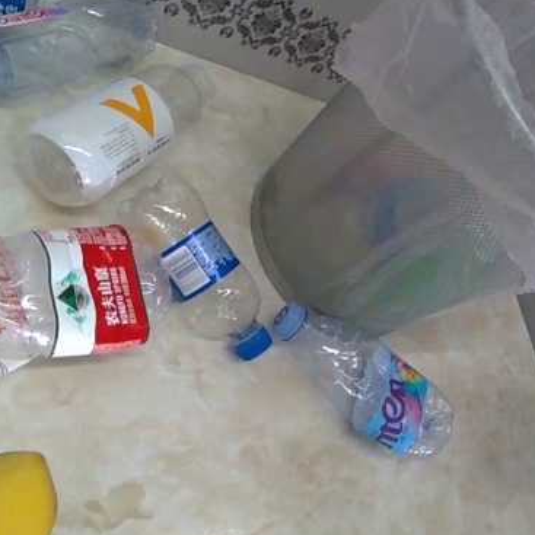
Assuming x increases rightward, does the red-labelled bottle at <82, 295> have a larger x-coordinate than the image's centre pixel? no
If the colour-labelled bottle at <387, 404> is pushed straight away from the white-labelled bottle at <111, 142>, which way does the colour-labelled bottle at <387, 404> slide in the image, right or left? right
In a mirrored, selfie-style preview of this shot, which way from the white-labelled bottle at <111, 142> is the colour-labelled bottle at <387, 404>: right or left? left
If y counts upward from the bottom of the image, does min(y of the white-labelled bottle at <111, 142>, y of the red-labelled bottle at <82, 295>) equal the y of the white-labelled bottle at <111, 142>? no
If you scatter-plot the objects' pixel coordinates on matplotlib's default y-up axes without inverting them, which of the red-labelled bottle at <82, 295> or the colour-labelled bottle at <387, 404> is plotted lower? the red-labelled bottle
Which half of the photo would you search to find the red-labelled bottle at <82, 295>, left or right? left
